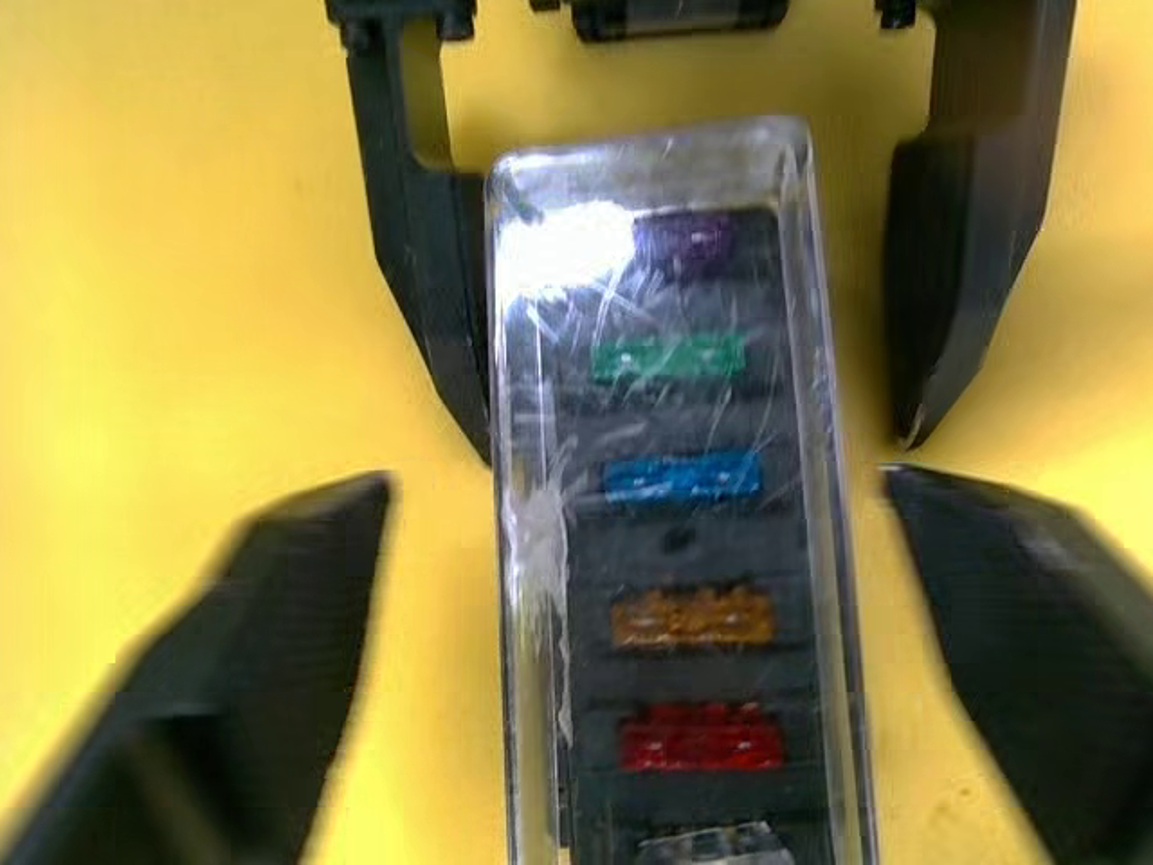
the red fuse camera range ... 8.9 cm.
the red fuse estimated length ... 2.0 cm.
